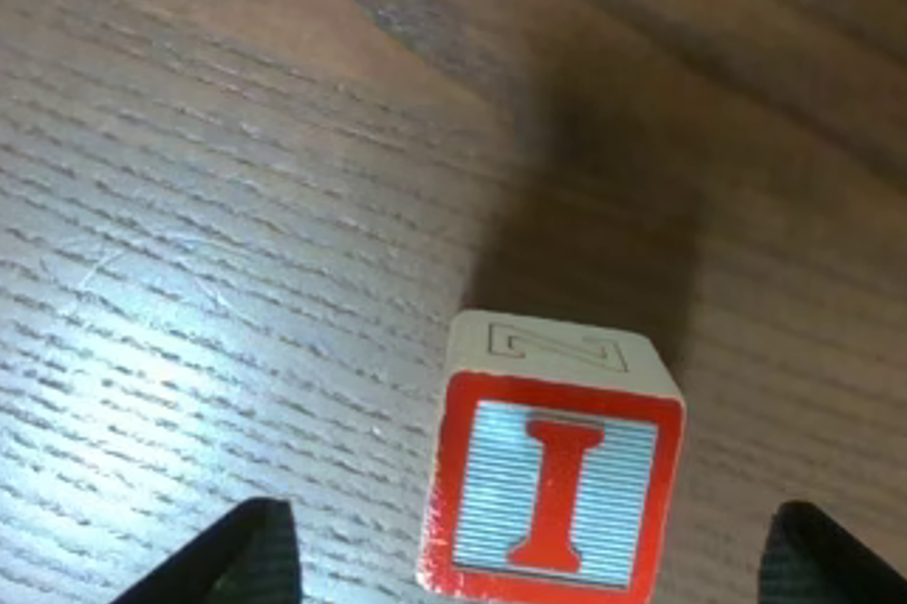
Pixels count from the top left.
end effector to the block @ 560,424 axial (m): 0.019
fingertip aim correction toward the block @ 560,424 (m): 0.006 to the right, 0.001 up
